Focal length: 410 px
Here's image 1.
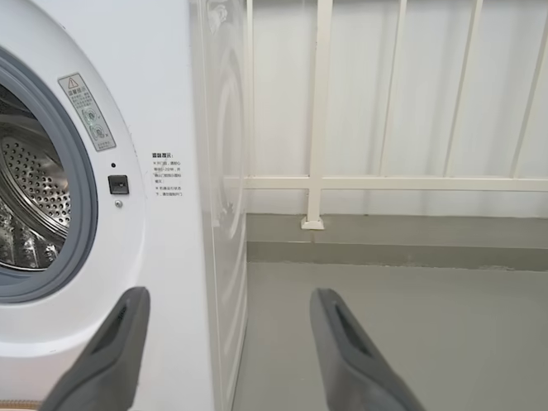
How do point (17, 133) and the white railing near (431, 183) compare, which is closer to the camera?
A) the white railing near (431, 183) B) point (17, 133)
B) point (17, 133)

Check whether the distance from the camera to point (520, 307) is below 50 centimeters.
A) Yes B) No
B) No

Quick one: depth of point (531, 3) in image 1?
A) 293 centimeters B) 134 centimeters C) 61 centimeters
B) 134 centimeters

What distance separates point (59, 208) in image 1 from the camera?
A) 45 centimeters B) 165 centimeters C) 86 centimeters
C) 86 centimeters

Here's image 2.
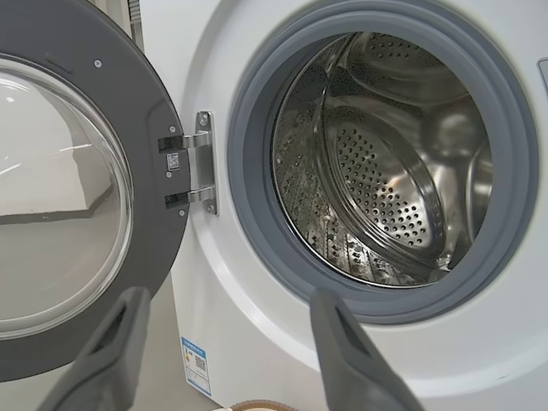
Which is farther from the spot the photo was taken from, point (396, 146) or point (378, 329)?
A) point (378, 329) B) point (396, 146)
B) point (396, 146)

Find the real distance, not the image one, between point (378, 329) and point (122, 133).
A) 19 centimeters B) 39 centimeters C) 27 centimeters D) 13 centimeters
B) 39 centimeters

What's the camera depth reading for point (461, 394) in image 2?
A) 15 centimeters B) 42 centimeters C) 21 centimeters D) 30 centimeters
B) 42 centimeters

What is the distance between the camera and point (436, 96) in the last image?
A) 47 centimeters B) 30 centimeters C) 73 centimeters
C) 73 centimeters

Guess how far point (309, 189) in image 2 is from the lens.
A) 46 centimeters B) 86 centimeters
B) 86 centimeters

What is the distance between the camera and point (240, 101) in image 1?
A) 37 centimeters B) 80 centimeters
B) 80 centimeters

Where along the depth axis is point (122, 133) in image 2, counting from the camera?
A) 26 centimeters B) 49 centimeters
B) 49 centimeters

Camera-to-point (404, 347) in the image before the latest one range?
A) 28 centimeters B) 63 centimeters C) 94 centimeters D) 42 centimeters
C) 94 centimeters

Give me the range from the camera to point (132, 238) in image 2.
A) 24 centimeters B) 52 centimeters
B) 52 centimeters

